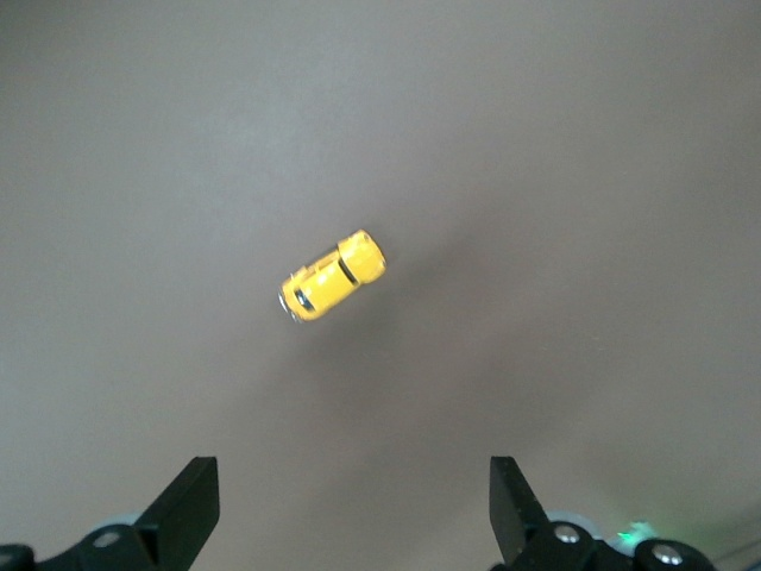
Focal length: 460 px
(1) Confirm or deny: the car at 334,275 is wider than 2cm. Reply YES or NO.
Solution: YES
(2) how long is the car at 334,275
Roughly is fine.
Solution: around 11cm
(3) What is the distance between the camera and the car at 334,275? Roughly is fine.
Solution: It's roughly 44cm from the lens.
